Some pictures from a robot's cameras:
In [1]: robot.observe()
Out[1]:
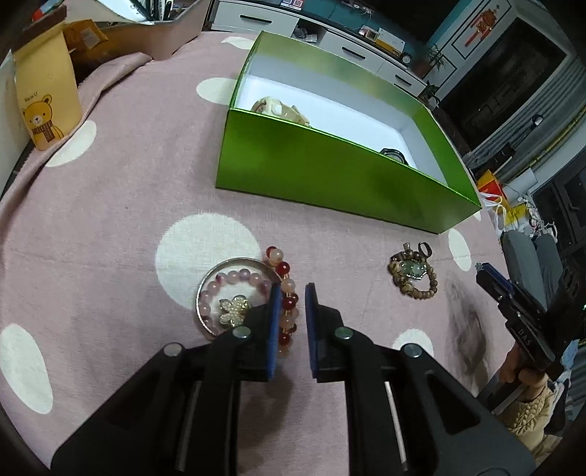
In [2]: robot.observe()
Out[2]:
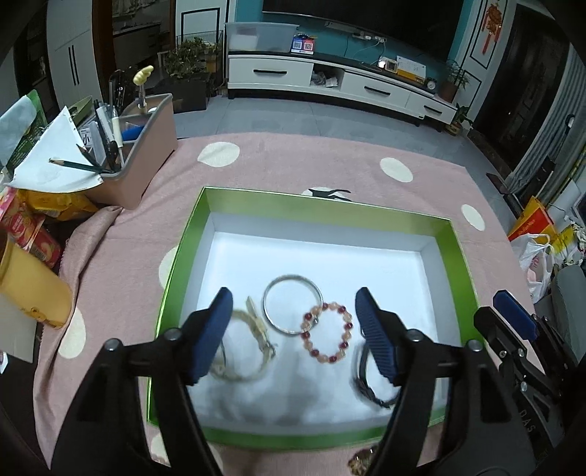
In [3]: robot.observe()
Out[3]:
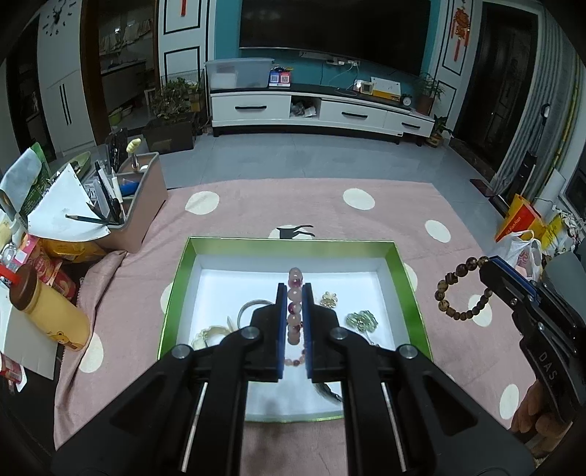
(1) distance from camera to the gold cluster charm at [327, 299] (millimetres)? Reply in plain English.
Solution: Relative to the camera, the gold cluster charm at [327, 299] sits at a depth of 296 millimeters.
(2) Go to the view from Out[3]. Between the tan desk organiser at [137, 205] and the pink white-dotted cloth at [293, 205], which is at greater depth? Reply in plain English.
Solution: Of the tan desk organiser at [137, 205] and the pink white-dotted cloth at [293, 205], the more remote from the camera is the pink white-dotted cloth.
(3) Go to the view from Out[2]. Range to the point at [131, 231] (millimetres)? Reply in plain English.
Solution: The range from the camera to the point at [131, 231] is 237 millimeters.
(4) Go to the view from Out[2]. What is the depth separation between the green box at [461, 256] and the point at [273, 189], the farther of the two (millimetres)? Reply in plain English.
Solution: The distance from the camera to the point at [273, 189] minus the distance to the green box at [461, 256] comes out to 118 millimeters.
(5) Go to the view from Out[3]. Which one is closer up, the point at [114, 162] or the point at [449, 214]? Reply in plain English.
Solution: Comparing the point at [114, 162] and the point at [449, 214], the smaller distance from the camera belongs to the point at [114, 162].
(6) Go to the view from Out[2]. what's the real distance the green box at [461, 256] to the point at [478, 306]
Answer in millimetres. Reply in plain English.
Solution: Measured point to point, the green box at [461, 256] and the point at [478, 306] are 59 millimeters apart.
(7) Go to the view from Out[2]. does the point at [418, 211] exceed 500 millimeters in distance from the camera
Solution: no
